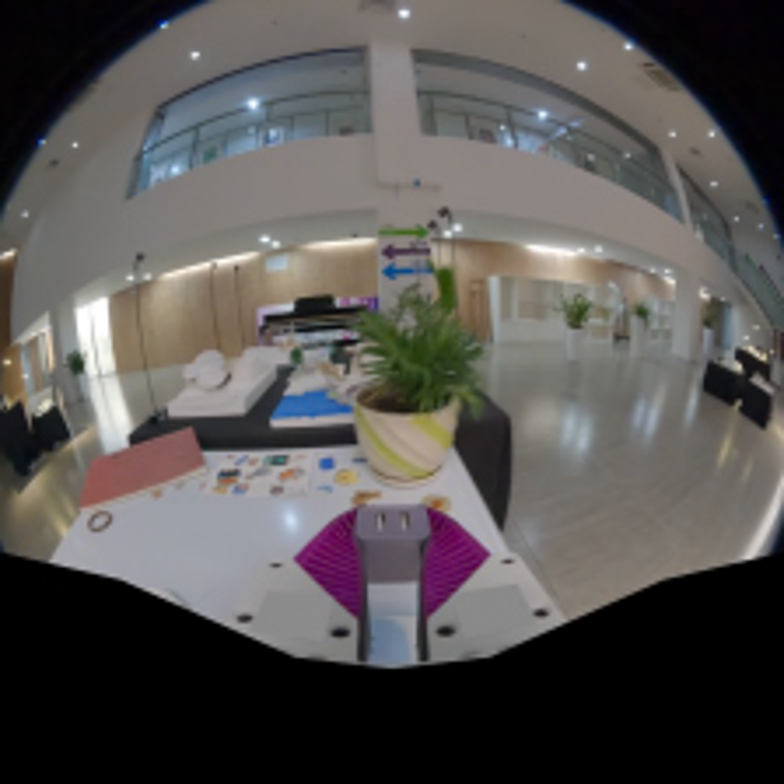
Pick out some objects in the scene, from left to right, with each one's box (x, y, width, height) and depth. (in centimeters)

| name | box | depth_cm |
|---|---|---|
| sticker sheet | [203, 452, 109, 45] | 57.2 |
| blue folder | [270, 392, 84, 28] | 91.2 |
| potted green plant | [354, 270, 129, 216] | 44.6 |
| directional arrow sign | [382, 262, 48, 18] | 341.4 |
| potted green plant | [556, 294, 39, 66] | 434.2 |
| potted green plant | [630, 301, 21, 56] | 446.8 |

